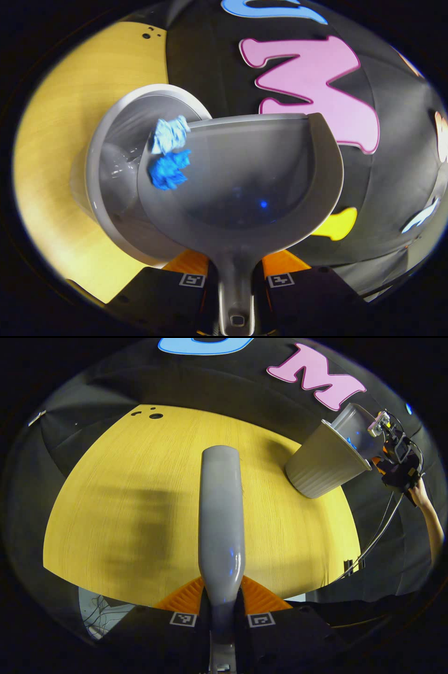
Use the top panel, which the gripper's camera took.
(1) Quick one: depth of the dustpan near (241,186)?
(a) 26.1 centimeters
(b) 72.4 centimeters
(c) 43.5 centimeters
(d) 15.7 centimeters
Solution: d
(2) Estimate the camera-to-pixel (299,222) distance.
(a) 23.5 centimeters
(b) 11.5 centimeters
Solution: b
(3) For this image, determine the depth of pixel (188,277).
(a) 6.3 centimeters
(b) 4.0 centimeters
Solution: a
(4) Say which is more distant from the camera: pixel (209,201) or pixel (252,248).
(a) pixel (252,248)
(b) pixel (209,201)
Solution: b
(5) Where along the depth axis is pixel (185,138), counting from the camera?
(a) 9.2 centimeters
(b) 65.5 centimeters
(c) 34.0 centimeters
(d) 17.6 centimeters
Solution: d
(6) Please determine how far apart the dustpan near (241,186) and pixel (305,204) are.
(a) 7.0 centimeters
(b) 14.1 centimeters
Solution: a
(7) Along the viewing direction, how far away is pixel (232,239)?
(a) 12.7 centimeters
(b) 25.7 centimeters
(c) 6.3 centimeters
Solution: a
